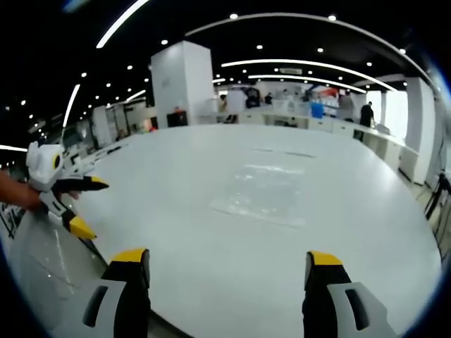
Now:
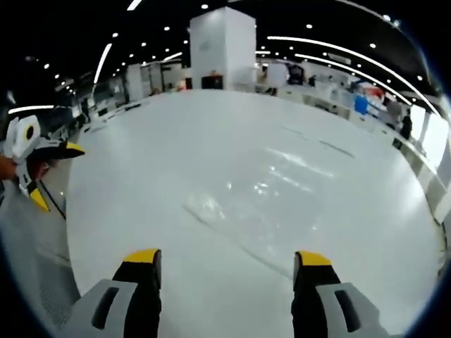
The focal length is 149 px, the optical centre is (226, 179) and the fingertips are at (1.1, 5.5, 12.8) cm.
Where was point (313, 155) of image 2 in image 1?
[283, 165]
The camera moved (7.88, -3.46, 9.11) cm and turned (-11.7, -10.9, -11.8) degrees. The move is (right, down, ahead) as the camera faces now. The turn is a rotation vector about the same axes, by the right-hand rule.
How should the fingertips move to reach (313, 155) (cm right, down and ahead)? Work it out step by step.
Match in image 1: (283, 165)
Lens distortion: too large to triangulate
Depth: about 28.6 cm
Right of the camera: about 19.3 cm
Down from the camera: about -5.2 cm
Offset = (right, down, depth) - fingertips = (19.3, -5.2, 28.6) - (1.1, 5.5, 12.8) = (18.2, -10.7, 15.8) cm
Between the fingers? no
